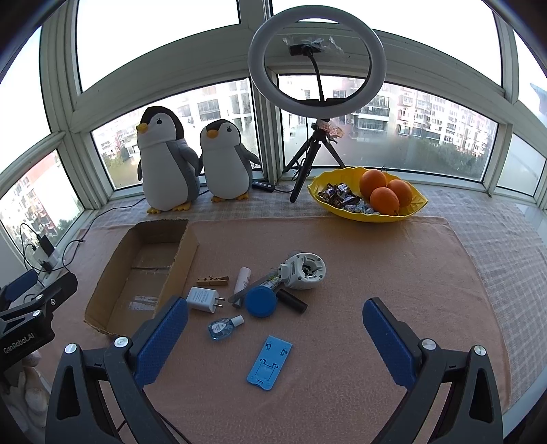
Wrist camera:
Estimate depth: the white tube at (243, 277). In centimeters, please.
35.2 centimeters
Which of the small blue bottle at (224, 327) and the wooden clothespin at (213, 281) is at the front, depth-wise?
the small blue bottle
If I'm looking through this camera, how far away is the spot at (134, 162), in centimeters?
61.1 centimeters
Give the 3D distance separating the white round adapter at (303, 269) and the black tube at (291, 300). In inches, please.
2.2 inches
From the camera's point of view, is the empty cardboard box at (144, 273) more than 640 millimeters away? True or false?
false
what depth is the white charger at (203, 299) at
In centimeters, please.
31.8 centimeters
